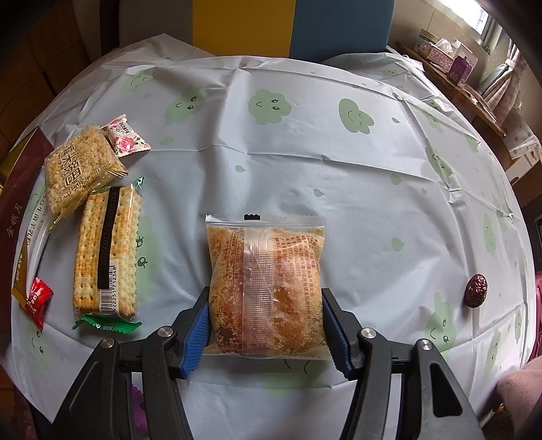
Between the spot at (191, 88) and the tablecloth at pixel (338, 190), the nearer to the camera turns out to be the tablecloth at pixel (338, 190).
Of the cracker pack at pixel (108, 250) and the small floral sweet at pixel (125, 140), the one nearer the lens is the cracker pack.
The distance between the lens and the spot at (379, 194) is 15.2 centimeters.
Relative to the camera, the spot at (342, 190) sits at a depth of 15.0 centimeters.
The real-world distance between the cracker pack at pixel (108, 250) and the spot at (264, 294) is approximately 9.8 centimeters.
